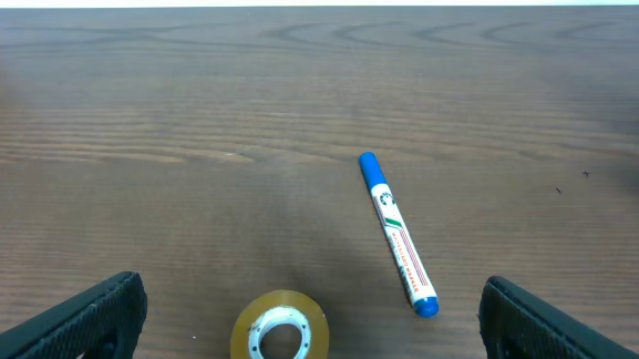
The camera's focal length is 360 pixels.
Question: What three-part shift, in the hand's frame, reaches the tape roll, in inches?
Answer: Roughly 0.6 in to the left, 3.9 in down and 3.4 in forward.

Question: How far does the arm still need to advance before the fingertips are even with the marker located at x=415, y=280, in inches?
Answer: Estimated 4.1 in.

Question: Does reaching the marker mean moving the hand left or right?
Answer: Right, I think.

